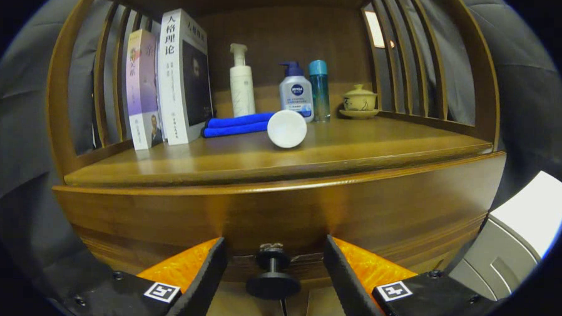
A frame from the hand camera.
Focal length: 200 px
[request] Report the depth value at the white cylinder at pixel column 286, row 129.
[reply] The white cylinder at pixel column 286, row 129 sits about 7.5 inches away.
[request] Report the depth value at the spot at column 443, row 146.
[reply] The spot at column 443, row 146 sits about 6.0 inches away.
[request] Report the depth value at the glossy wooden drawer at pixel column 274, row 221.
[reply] The glossy wooden drawer at pixel column 274, row 221 sits about 5.2 inches away.
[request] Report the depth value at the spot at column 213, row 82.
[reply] The spot at column 213, row 82 sits about 17.3 inches away.
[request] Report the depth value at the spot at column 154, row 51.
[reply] The spot at column 154, row 51 sits about 10.2 inches away.
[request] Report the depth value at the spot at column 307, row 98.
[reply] The spot at column 307, row 98 sits about 14.6 inches away.
